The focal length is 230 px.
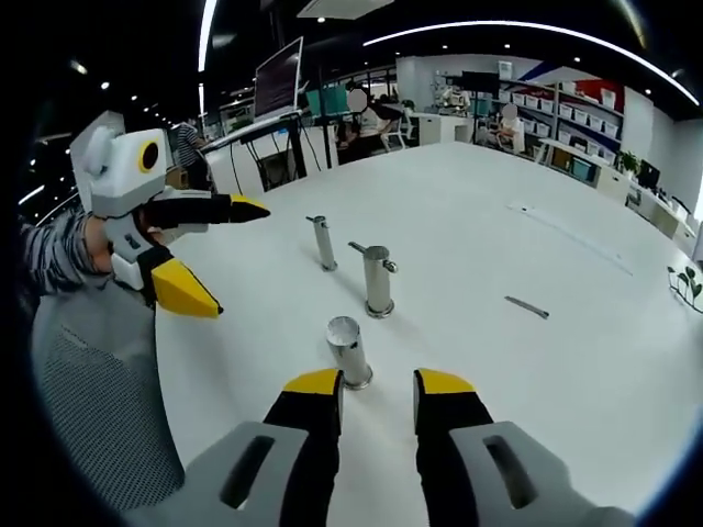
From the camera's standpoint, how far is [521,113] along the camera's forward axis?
318.8 centimetres

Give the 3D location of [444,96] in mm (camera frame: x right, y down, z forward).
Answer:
(1543, -3394, 3462)

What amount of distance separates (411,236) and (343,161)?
2.11 m

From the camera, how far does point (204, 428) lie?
11.8 cm

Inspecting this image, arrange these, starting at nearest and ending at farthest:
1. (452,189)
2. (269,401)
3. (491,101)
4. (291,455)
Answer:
1. (291,455)
2. (269,401)
3. (452,189)
4. (491,101)

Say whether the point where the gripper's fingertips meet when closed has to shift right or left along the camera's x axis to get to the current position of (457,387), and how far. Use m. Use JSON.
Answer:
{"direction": "right", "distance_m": 0.033}

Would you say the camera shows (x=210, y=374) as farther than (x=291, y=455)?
Yes

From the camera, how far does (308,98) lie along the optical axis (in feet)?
4.92

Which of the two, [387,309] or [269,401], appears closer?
[269,401]

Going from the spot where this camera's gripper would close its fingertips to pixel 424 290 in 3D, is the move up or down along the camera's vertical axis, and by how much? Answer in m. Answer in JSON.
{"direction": "up", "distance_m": 0.040}

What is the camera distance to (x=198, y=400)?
13.7cm

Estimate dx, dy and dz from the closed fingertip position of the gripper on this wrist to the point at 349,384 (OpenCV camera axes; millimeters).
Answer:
(-15, 21, 26)

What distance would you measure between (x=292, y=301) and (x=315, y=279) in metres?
0.04

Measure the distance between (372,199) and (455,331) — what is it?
286 millimetres

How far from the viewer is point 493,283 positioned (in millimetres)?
220

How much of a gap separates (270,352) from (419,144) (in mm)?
3687

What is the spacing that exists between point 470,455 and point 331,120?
192.6 cm

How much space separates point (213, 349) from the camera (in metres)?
0.18

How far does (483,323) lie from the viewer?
18.5 cm

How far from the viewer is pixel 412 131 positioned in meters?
3.10

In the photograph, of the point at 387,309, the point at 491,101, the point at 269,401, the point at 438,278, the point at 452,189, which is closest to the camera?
the point at 269,401

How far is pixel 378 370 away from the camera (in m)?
0.16

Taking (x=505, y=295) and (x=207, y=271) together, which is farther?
(x=207, y=271)

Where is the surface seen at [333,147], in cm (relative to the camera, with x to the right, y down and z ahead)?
(-29.9, -111.3, 192.8)

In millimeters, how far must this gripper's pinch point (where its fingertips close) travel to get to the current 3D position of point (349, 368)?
15

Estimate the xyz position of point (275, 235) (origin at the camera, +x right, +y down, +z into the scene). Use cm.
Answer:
(-13.7, -5.0, 33.2)

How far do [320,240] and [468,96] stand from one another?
458.5 centimetres
